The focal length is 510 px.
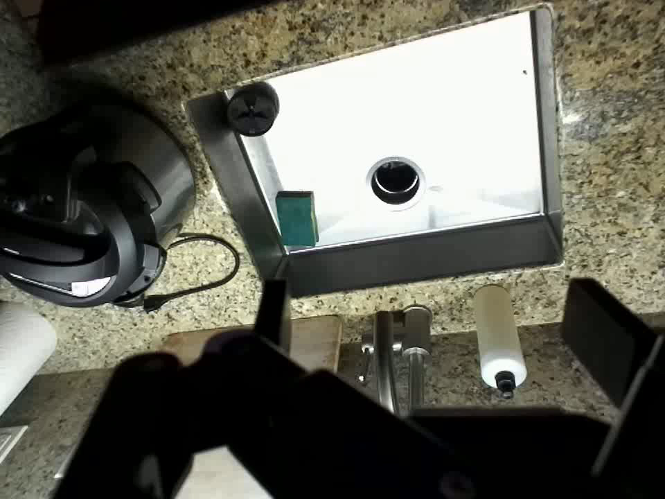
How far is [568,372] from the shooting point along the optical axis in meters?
0.80

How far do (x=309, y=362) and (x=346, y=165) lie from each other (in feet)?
1.22

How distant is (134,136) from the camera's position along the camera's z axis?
69.3cm

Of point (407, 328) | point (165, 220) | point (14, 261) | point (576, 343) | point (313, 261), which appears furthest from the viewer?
point (313, 261)

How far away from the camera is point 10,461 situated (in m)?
0.95

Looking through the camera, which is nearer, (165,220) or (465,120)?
(165,220)

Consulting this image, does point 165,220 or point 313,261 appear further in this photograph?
point 313,261

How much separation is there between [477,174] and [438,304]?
251 millimetres

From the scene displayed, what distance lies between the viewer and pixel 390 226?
101.6 cm

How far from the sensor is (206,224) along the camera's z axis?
0.89m

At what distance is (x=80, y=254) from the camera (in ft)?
2.00

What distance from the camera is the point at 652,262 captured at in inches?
32.10

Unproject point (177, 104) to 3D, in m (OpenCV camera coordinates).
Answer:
(-0.234, -0.219, 0.771)

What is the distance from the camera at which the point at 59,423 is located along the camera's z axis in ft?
3.30

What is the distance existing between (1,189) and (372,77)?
577mm

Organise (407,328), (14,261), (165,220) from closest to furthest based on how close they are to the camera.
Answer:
(14,261), (165,220), (407,328)

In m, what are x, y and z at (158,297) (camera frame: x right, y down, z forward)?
(-0.334, 0.093, 0.981)

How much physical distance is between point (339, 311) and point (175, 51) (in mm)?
513

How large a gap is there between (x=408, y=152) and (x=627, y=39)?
0.38 meters

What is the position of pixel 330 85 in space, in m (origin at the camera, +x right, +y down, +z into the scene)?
(-0.003, -0.287, 0.889)

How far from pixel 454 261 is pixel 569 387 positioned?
0.27 m

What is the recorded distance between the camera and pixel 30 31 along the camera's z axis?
76.4 centimetres

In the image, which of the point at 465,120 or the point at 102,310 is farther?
the point at 102,310
